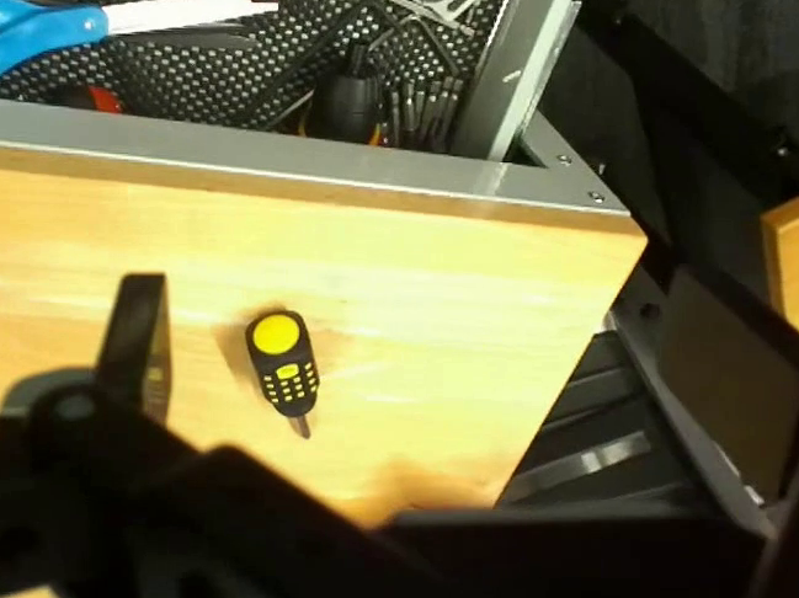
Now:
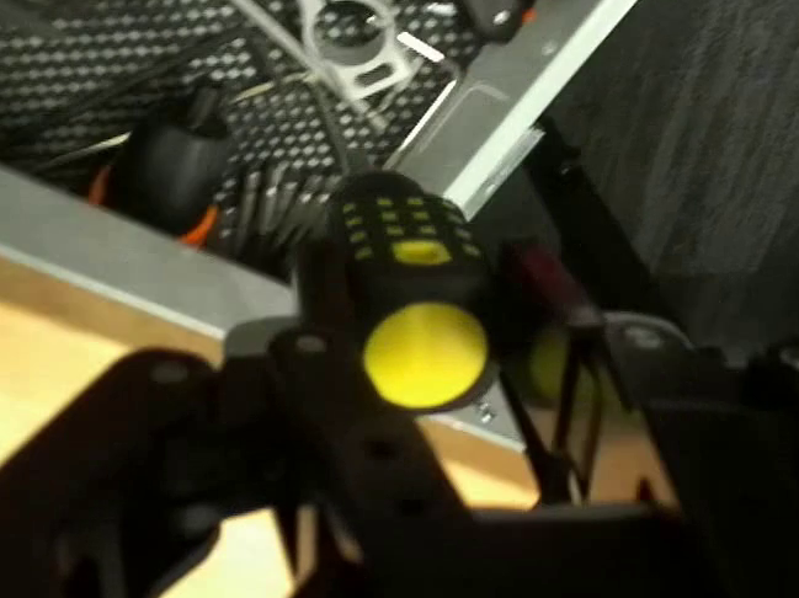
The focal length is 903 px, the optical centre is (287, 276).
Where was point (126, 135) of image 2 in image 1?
[310, 93]
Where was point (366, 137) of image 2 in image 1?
[462, 44]
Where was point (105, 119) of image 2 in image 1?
[292, 88]
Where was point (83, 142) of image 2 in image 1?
[281, 107]
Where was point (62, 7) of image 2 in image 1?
[252, 25]
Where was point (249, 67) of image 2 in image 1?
[374, 23]
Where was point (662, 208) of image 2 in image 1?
[722, 24]
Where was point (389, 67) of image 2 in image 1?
out of view
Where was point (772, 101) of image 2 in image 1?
out of view
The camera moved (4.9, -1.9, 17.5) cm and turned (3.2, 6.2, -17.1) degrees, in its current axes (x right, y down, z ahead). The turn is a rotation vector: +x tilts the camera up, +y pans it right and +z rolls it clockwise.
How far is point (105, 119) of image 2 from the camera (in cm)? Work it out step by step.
In image 1: (292, 88)
Lens distortion: small
With the camera's turn undone = (292, 88) rotated by (-3.2, -6.2, 17.1) degrees = (243, 134)
Parallax in x = 243 - 105 = 138 px
Pixels from centre = 243 - 287 = -44 px
Depth = (focal length * move right - pixels from centre * move ahead) / parallax = (903 * 4.9 - (-44) * 17.5) / 138 = (4424.7 - (-770)) / 138 = 5194.7 / 138 = 37.6 cm
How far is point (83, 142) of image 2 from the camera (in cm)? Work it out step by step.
In image 1: (281, 107)
Lens distortion: small
With the camera's turn undone = (281, 107) rotated by (-3.2, -6.2, 17.1) degrees = (227, 149)
Parallax in x = 227 - 83 = 144 px
Pixels from centre = 227 - 287 = -60 px
Depth = (focal length * move right - pixels from centre * move ahead) / parallax = (903 * 4.9 - (-60) * 17.5) / 144 = (4424.7 - (-1050)) / 144 = 5474.7 / 144 = 38.0 cm
